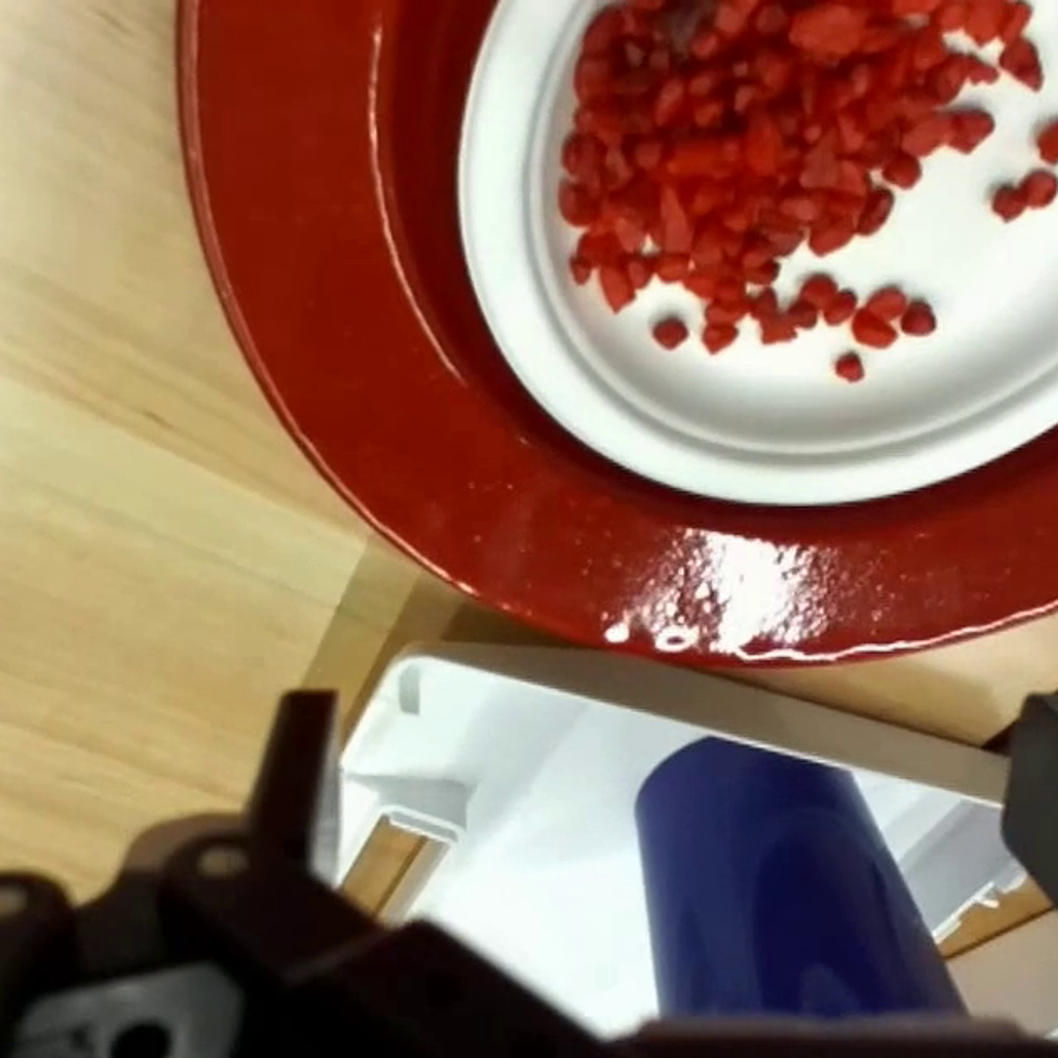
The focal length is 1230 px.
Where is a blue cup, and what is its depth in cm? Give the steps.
Position in the image: (789, 930)
Edge pixels: (645, 883), (900, 873)
Apparent size = √((900 - 645)² + (883 - 873)²) = 255 px
Physical size ≈ 6.8 cm
Depth = focal length × physical size / apparent size = 1230 × 6.8 / 255 = 32.8 cm
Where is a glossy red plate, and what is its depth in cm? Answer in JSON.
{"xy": [632, 565], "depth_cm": 28.5}
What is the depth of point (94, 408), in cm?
27.0
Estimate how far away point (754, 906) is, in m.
0.31
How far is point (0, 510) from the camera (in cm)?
28.7
